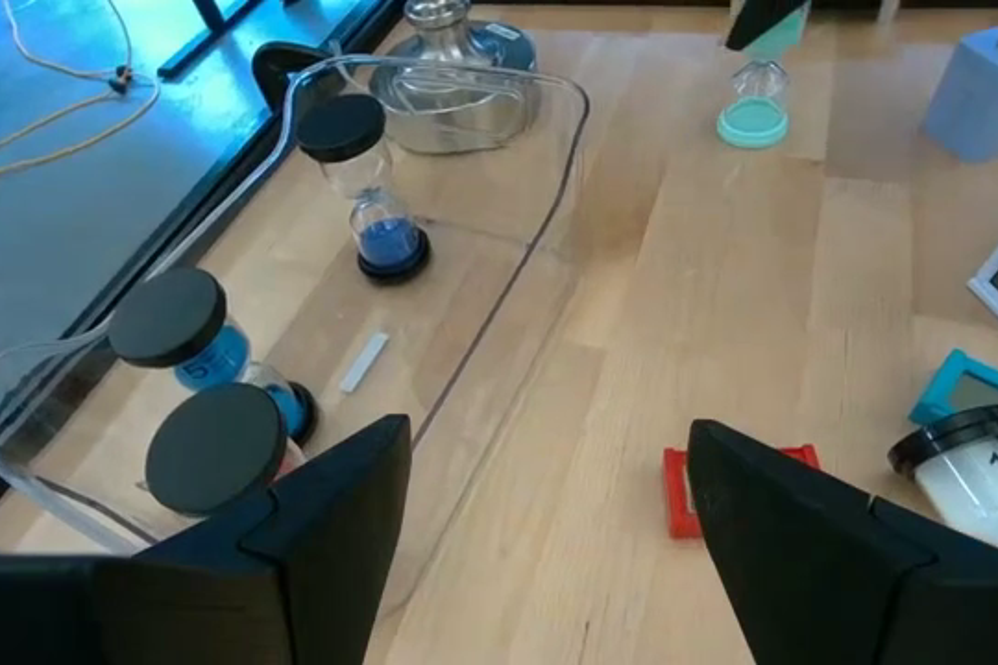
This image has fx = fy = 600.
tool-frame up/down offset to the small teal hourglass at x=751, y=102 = Up 0.068 m
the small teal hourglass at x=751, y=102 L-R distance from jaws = Right 0.154 m
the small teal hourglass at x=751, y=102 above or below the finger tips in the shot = Above
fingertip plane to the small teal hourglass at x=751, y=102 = 0.310 m
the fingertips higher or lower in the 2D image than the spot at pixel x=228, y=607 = Higher
